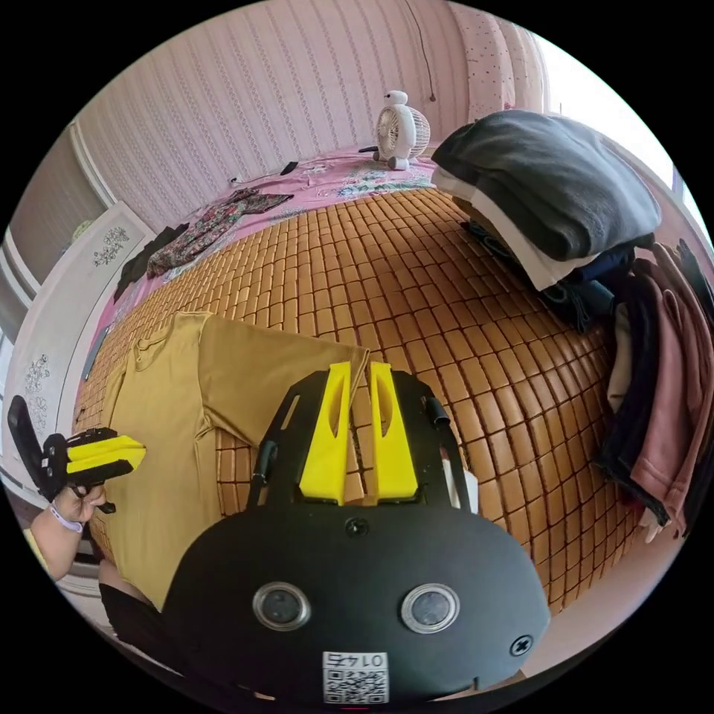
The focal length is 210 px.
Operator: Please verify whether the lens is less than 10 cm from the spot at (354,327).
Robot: no
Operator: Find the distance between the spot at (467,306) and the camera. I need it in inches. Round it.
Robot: 9
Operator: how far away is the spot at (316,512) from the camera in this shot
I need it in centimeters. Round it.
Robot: 5
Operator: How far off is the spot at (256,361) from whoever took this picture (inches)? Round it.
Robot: 9
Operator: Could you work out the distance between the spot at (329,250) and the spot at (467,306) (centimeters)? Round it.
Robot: 23
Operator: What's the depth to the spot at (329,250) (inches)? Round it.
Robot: 12
